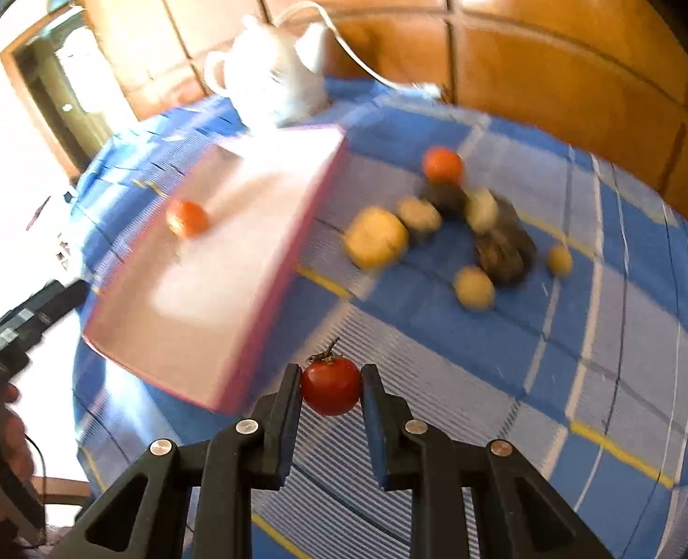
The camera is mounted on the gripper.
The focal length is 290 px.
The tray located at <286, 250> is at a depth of 20 centimetres.
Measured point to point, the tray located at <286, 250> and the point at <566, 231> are 26 centimetres apart.
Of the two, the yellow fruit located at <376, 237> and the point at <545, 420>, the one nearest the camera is the point at <545, 420>.
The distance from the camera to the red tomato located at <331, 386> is 11 centimetres.
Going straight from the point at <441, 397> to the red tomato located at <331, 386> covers 8 centimetres.
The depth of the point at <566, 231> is 21 centimetres.
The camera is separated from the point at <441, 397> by 15 centimetres.
